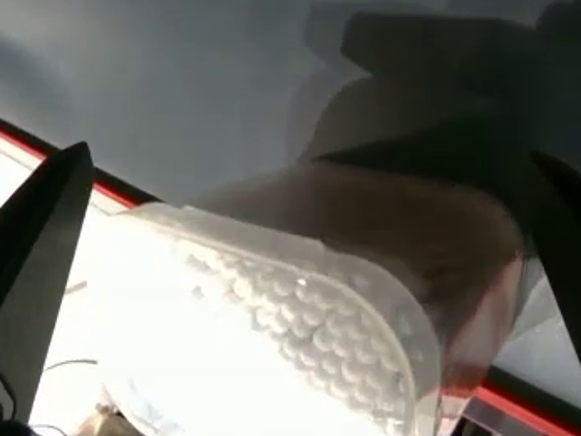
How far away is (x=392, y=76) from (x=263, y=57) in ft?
0.154

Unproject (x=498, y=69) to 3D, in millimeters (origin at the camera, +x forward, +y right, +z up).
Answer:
(150, 56, 40)

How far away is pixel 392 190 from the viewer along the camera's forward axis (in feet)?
0.536

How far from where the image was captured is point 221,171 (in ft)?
0.710

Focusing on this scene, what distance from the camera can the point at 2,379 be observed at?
8.3 centimetres

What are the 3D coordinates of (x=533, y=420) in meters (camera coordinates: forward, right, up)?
(0.171, 0.072, -0.060)

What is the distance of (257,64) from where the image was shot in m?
0.190

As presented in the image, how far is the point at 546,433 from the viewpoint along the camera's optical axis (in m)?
0.169

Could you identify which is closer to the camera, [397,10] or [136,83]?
[397,10]

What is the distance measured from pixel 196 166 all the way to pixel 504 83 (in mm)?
121

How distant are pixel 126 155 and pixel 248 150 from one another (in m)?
0.066

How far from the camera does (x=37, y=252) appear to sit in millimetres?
94

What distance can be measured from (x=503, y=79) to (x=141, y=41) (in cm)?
13.8

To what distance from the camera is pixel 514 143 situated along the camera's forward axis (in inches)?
6.08

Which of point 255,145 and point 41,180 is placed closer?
point 41,180

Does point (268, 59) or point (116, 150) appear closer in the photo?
point (268, 59)

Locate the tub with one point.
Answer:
(295,331)

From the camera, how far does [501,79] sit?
15.1 cm
